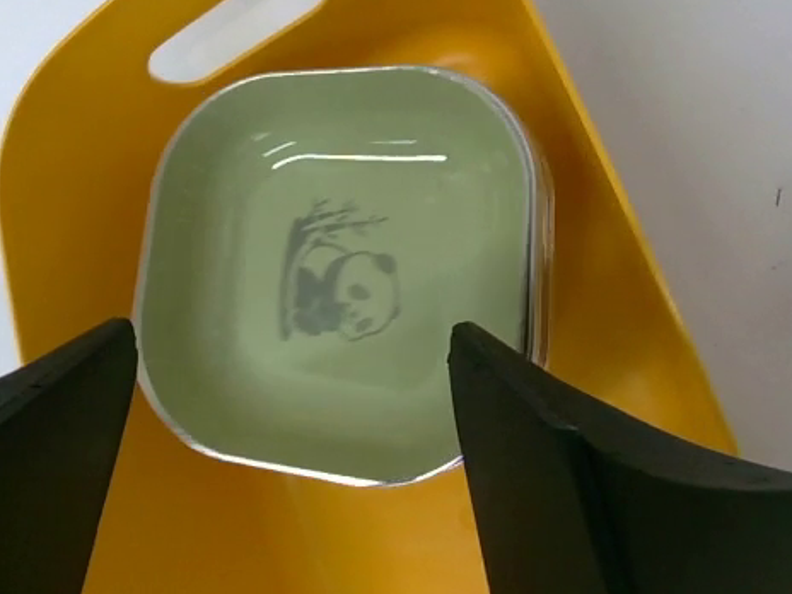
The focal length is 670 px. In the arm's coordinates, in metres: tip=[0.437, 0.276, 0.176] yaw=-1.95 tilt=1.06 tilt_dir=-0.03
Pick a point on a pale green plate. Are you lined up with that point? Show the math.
Pale green plate: at (343, 214)
Spot straight below the gripper: (496, 328)
Error right in the picture ≈ -0.050 m
Error up in the picture ≈ 0.047 m
Picture right, in the arm's axes = (cos(yaw), sin(yaw)) = (cos(-1.95), sin(-1.95)) = (-0.370, -0.929)
Picture up, in the arm's axes = (-sin(yaw), cos(yaw)) = (0.929, -0.370)
Move = error right × picture right + error up × picture up = -0.050 × (-0.370, -0.929) + 0.047 × (0.929, -0.370) = (0.062, 0.029) m
New position = tip + move = (0.437, 0.276) + (0.062, 0.029) = (0.499, 0.305) m
Length of the move = √(0.062² + 0.029²) = 0.068 m
Lined up (within 0.02 m)? 0.068 ≥ 0.02, so no
